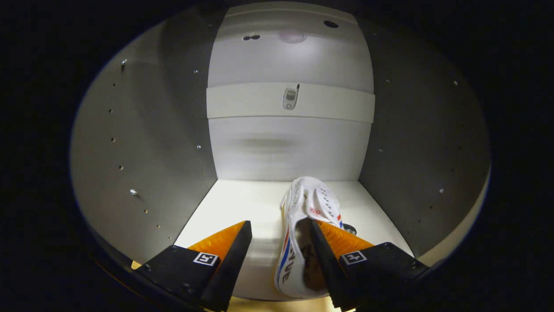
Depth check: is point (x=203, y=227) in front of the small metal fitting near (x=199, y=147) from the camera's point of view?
Yep.
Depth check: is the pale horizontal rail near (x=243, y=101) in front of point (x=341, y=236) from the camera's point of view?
Nope.
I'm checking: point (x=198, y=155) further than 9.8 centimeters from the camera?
Yep.
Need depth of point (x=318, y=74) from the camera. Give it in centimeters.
22.3 centimeters from the camera.
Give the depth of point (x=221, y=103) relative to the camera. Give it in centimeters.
About 25.6 centimeters.
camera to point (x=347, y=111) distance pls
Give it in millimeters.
Approximately 246 millimeters.
